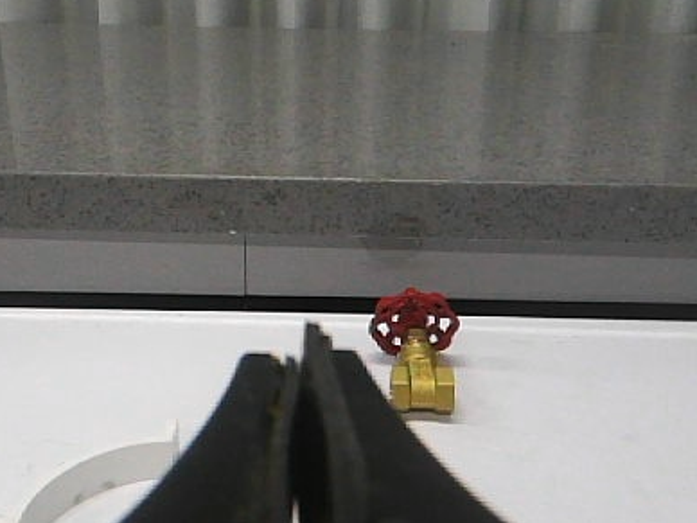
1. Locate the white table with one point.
<654, 498>
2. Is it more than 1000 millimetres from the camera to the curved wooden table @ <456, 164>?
not in this picture
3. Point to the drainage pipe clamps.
no drainage pipe clamps in view
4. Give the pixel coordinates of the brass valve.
<421, 378>
